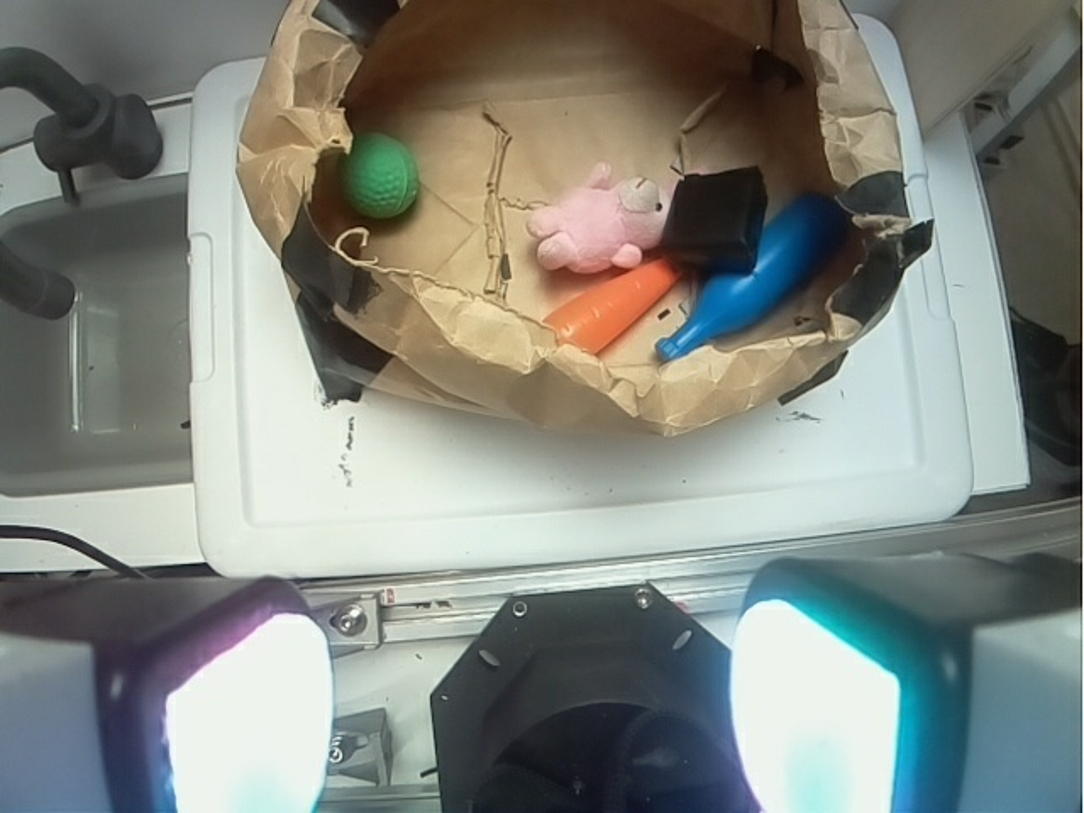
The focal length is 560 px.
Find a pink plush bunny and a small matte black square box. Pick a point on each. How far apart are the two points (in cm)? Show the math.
Pink plush bunny: pixel (600, 224), depth ≈ 27.1 cm
Small matte black square box: pixel (717, 210), depth ≈ 25.9 cm
Gap in the image plane ≈ 5.4 cm
Depth gap = 27.1 - 25.9 = 1.2 cm
Total distance = sqrt(gap in the image plane^2 + depth gap^2) = sqrt(5.4^2 + 1.2^2) = 5.5 cm
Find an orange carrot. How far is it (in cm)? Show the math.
Position in the image: (603, 312)
Edges: (602, 284), (633, 322)
Span in pixels = sqrt((633 - 602)^2 + (322 - 284)^2) = 49 px
Physical span ≈ 2.5 cm
Depth = focal length * physical span / span in pixels = 560 * 2.5 / 49 = 28.6 cm
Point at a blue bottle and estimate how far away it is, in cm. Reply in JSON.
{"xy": [803, 236], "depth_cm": 26.2}
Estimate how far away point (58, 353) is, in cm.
31.0
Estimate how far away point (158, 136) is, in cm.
31.7
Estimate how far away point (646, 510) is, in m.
0.283
